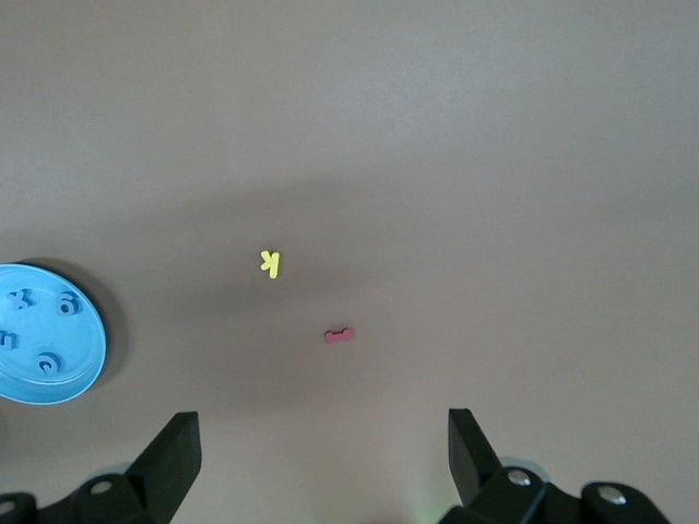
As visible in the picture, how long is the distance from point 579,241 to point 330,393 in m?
0.387

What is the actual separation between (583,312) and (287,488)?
0.502m

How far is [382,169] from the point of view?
0.506m

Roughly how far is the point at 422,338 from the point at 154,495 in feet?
1.582

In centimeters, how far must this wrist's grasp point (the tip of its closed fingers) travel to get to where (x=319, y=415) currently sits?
47.0

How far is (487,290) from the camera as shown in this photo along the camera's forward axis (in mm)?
552

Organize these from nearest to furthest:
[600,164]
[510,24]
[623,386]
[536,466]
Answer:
1. [510,24]
2. [600,164]
3. [623,386]
4. [536,466]

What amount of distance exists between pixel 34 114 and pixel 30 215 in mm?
123

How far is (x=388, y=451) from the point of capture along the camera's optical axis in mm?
625

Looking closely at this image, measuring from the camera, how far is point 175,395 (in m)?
0.595

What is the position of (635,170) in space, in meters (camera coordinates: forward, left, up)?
(0.508, -0.344, 0.113)

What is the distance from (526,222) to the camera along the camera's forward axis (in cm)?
52.6

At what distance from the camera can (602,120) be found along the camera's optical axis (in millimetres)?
491

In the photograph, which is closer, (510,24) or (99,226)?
(510,24)

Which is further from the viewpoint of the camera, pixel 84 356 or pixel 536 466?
pixel 536 466

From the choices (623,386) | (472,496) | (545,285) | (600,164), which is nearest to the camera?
(472,496)

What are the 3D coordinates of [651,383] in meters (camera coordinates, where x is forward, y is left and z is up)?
(0.594, -0.426, -0.171)

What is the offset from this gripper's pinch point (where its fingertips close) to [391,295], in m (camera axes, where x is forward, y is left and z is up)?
(0.389, -0.063, 0.019)

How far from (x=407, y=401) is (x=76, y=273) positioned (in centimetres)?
47.5

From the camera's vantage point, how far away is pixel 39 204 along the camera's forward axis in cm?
51.5

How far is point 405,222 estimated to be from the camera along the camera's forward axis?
1.723ft

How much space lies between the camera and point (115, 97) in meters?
0.481

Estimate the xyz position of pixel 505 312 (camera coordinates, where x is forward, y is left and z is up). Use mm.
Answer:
(561, -204, -65)

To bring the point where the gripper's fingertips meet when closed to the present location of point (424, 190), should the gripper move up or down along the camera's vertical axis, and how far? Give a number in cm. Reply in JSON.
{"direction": "up", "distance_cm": 14.9}

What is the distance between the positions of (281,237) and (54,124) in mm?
293

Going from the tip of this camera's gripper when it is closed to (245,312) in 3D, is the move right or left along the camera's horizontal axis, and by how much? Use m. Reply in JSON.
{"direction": "left", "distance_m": 0.130}

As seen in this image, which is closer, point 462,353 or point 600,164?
point 600,164
